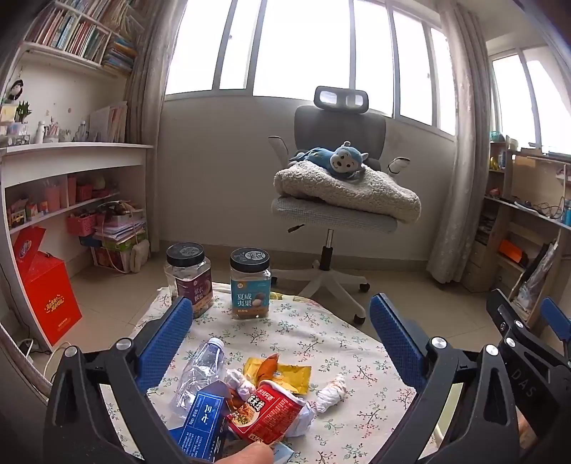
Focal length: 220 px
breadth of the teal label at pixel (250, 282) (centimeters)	9
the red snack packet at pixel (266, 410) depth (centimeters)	20
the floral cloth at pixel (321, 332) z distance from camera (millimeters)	493
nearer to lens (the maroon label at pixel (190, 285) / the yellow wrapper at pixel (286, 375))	yellow wrapper
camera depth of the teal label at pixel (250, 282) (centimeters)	48
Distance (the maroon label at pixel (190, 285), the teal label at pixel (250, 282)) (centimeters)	14
